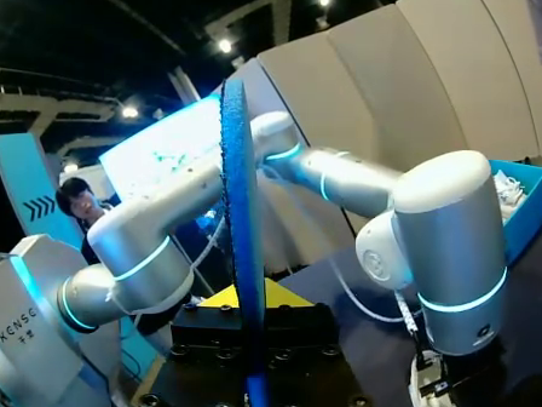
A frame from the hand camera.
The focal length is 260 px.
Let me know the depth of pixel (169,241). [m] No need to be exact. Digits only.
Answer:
0.4
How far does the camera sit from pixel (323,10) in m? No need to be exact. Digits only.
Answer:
4.1
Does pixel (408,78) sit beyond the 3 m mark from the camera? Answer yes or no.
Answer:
No
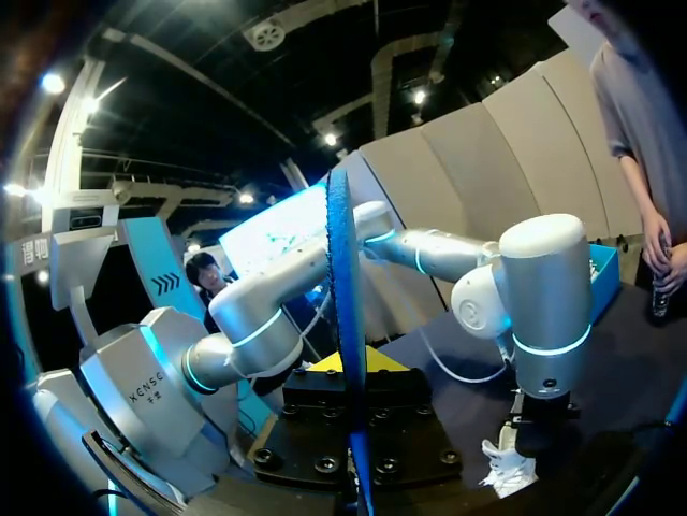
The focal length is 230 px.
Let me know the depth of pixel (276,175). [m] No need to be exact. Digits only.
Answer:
5.3
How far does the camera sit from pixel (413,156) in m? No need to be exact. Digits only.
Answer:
1.8
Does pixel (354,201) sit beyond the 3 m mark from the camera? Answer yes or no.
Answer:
No
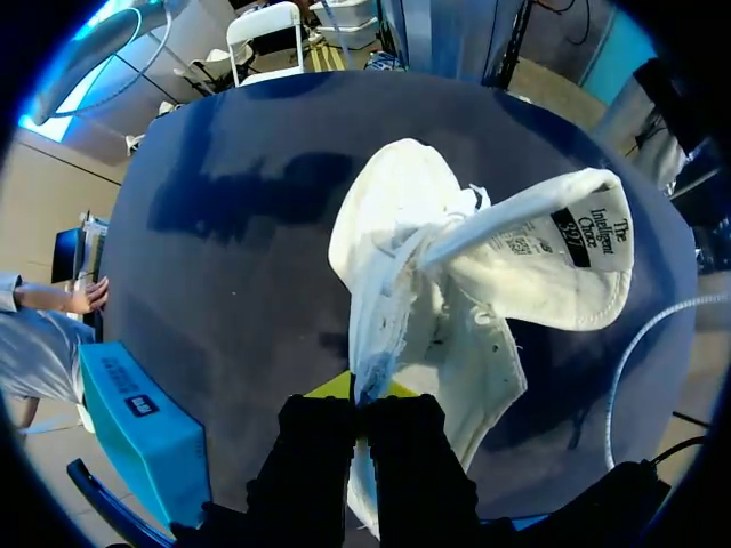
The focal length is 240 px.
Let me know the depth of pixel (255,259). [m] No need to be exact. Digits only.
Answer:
0.3
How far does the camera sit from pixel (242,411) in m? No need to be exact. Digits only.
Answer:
0.3
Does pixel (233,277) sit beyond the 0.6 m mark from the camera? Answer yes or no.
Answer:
No
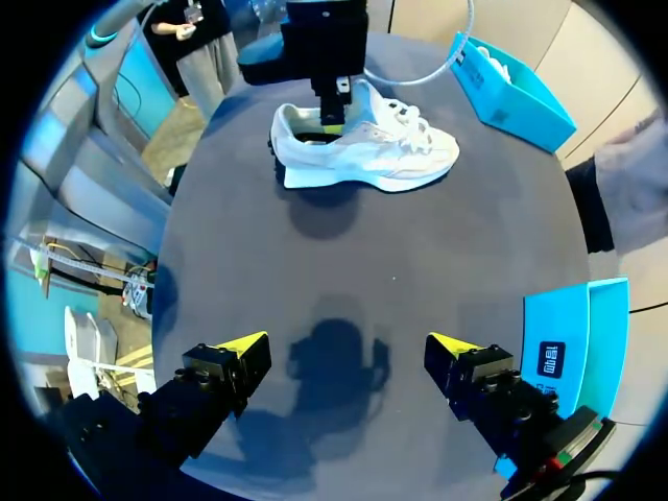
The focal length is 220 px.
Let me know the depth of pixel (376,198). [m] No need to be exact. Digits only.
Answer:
0.3
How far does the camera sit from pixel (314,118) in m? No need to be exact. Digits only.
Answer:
0.3
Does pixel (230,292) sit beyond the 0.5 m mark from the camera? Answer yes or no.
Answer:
No
